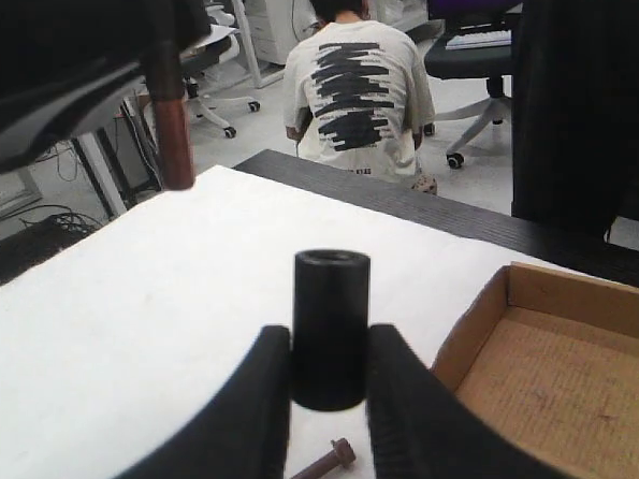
**Question:** Tell me the distance from the viewpoint to pixel (473, 215). Report lengths in centimeters. Answer in JSON.
**Answer:** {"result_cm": 55}

**Question:** the sleeve at (331, 296) or pixel (95, 90) nearer to camera
Answer in JSON.
**Answer:** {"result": "sleeve at (331, 296)"}

**Question:** I'd like to know which is nearer the camera: pixel (359, 160) or pixel (273, 475). Answer in JSON.
**Answer:** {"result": "pixel (273, 475)"}

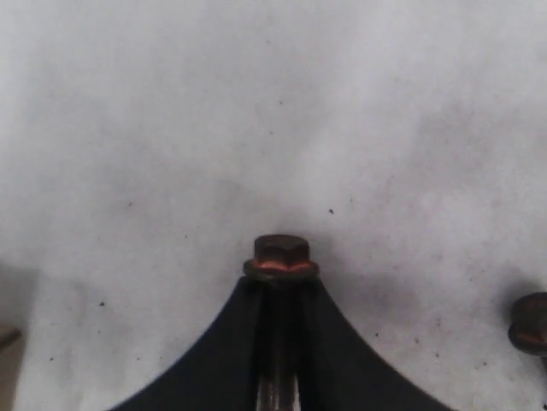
**Question:** Tell me the distance from the viewpoint to the bolt at (282, 253). Report lengths in centimeters. Answer in JSON.
**Answer:** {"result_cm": 10}

